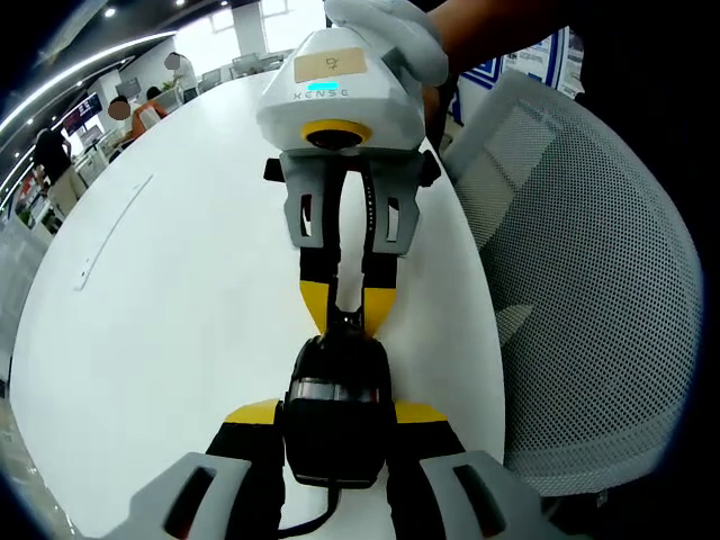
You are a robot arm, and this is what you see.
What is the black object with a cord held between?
It is held between the yellow-tipped jaws of your gripper, at the bottom of the view.
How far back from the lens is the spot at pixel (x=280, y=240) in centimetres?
Around 23.6 cm.
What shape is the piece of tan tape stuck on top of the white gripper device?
The piece of tan tape is roughly rectangular.
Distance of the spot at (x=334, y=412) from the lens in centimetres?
Around 7.9 cm.
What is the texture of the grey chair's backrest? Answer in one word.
Mesh
